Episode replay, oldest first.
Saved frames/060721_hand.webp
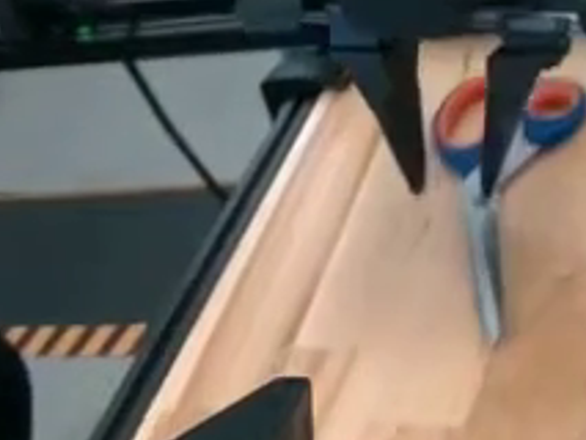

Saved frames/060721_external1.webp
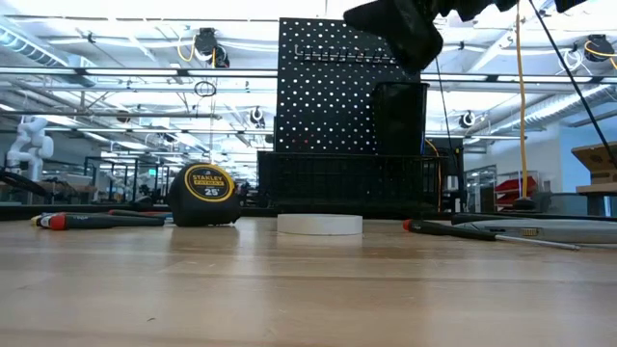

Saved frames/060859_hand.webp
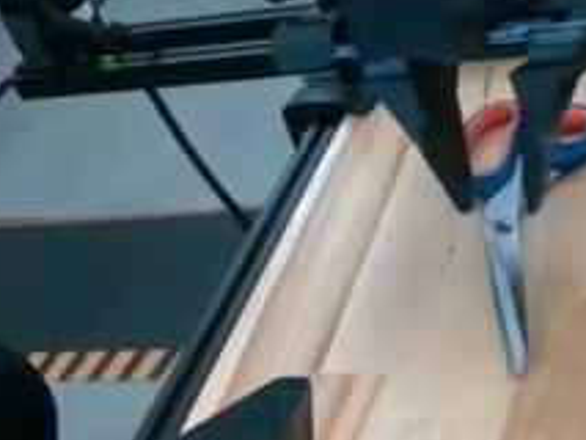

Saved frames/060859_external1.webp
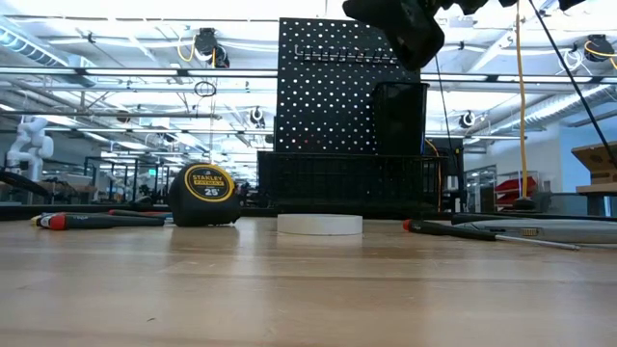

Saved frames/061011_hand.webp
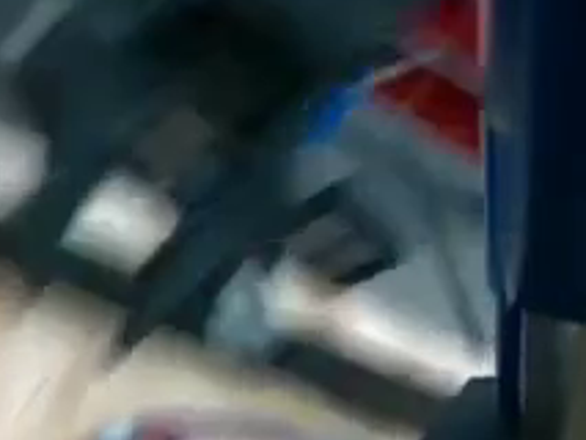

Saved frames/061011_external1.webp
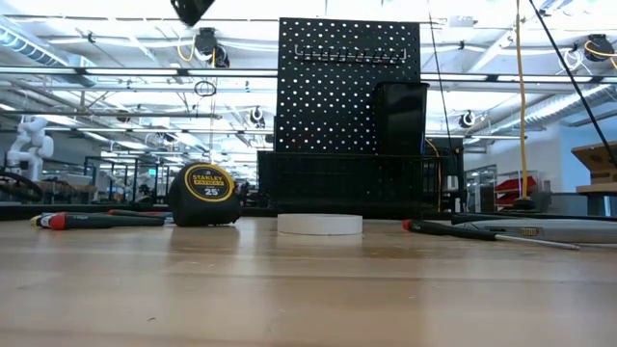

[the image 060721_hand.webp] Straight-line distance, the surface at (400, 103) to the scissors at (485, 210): 2.7 inches.
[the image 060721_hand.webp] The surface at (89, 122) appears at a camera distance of 88.4 inches.
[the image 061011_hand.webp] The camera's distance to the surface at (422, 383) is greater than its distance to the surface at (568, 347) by 30.0 inches.
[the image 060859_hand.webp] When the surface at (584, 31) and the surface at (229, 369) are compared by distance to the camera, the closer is the surface at (584, 31).
